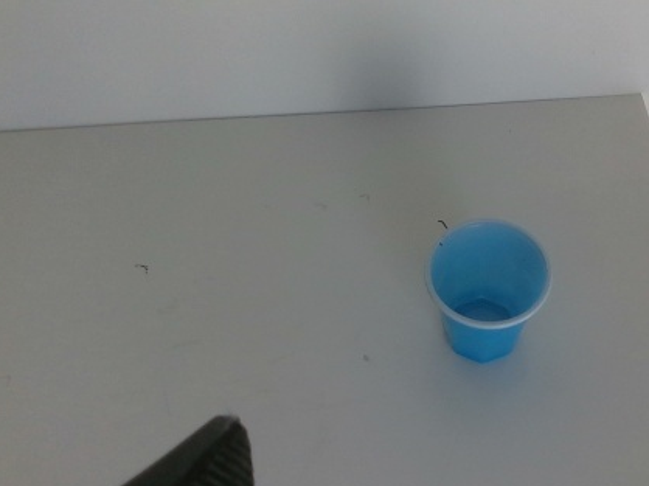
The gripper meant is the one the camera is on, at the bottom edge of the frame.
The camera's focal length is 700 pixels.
To line the gripper up with the cup at [488, 286], it needs to move 3.1 cm to the right.
To be level with the cup at [488, 286], the gripper must still advance 33.4 cm.
